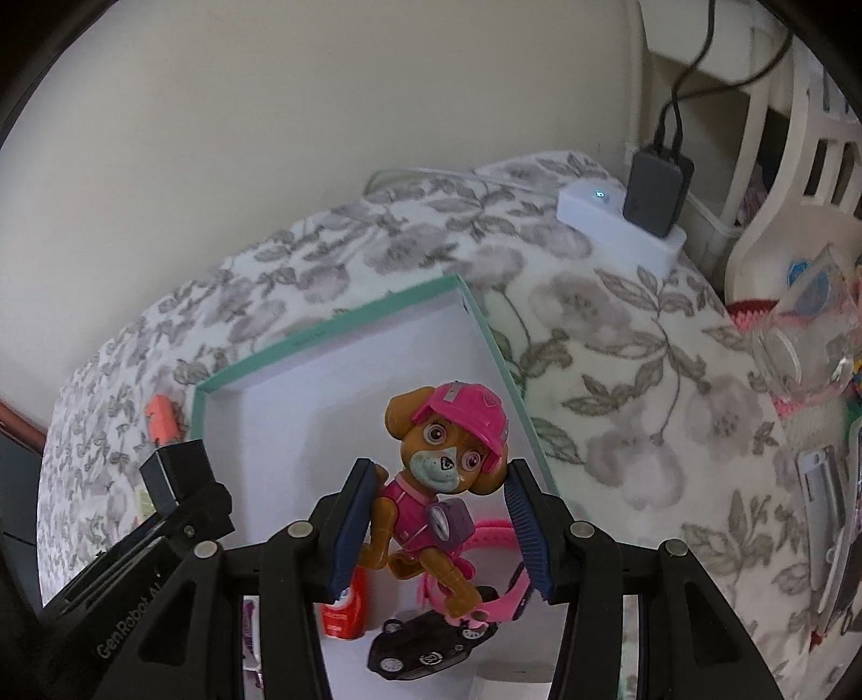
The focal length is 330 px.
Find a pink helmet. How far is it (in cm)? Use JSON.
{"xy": [471, 407], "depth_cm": 10.4}
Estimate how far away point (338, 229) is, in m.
0.32
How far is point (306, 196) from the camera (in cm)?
35.2
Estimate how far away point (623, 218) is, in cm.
21.3
